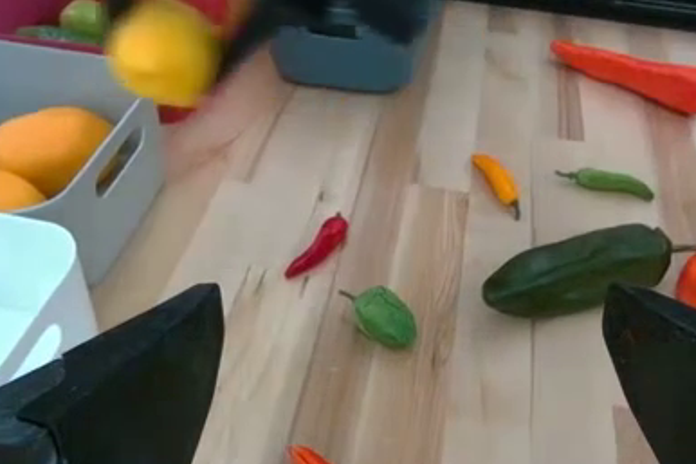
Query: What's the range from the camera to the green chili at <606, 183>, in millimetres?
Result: 423 mm
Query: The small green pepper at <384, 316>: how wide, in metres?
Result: 0.027 m
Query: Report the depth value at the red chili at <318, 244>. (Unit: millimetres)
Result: 370 mm
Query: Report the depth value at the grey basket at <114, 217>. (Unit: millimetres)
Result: 353 mm
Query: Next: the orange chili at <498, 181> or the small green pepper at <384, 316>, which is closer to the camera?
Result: the small green pepper
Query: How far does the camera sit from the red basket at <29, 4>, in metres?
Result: 0.498 m
